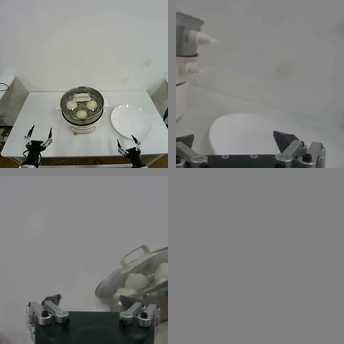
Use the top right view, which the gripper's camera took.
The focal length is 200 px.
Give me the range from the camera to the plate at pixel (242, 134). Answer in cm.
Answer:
Close to 43.8 centimetres.
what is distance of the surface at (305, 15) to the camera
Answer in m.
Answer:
It's roughly 0.692 metres from the lens.
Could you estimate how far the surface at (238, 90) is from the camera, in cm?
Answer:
Estimated at 72.9 centimetres.
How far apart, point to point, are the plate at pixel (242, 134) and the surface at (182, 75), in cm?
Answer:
Just about 18.4 centimetres.
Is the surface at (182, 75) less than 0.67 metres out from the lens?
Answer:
yes
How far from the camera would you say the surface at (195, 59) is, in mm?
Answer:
The camera is 391 millimetres from the surface at (195, 59).
